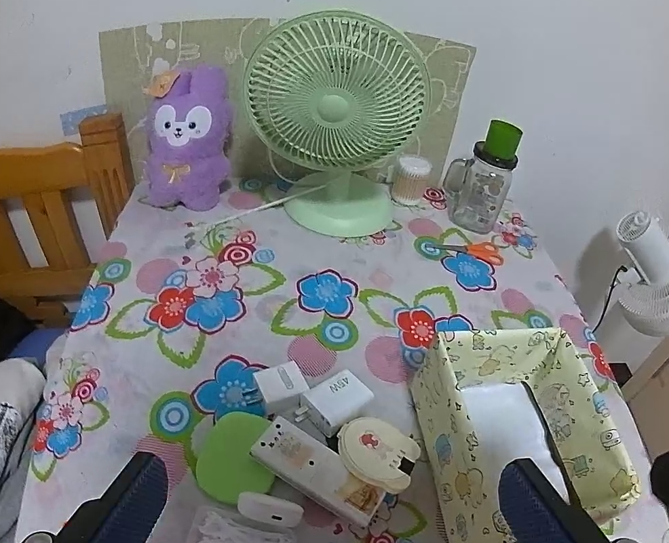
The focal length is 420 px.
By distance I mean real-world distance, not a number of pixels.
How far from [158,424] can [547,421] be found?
0.407 metres

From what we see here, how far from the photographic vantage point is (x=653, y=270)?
0.706 m

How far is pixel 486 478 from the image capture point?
262mm

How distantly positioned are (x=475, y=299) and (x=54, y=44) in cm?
77.6

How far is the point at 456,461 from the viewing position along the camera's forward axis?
299 mm

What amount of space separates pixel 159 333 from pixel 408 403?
0.961 feet

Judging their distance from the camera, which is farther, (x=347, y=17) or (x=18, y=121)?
(x=18, y=121)

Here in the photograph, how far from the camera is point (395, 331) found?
491 millimetres

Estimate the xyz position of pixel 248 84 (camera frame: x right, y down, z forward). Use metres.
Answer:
(-0.099, -0.226, 0.454)

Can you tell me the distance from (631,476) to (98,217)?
904mm

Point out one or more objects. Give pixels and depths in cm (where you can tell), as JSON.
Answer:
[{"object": "green fan", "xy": [338, 112], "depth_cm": 44.6}, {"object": "white remote-like box", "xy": [317, 468], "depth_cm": 33.0}, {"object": "empty yellow patterned box", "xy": [523, 442], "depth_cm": 38.1}, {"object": "cotton-swab jar", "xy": [411, 179], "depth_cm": 67.7}, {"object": "green-lidded glass jar", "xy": [486, 179]}, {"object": "white floor fan", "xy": [666, 286], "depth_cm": 69.4}]

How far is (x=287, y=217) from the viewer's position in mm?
642

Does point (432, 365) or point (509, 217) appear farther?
point (509, 217)

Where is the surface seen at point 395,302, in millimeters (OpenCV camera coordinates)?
(77, 39, 527)

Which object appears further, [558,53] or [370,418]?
[558,53]

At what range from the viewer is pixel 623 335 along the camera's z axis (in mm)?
1191

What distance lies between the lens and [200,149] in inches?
22.99

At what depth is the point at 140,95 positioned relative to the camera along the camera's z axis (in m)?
0.596
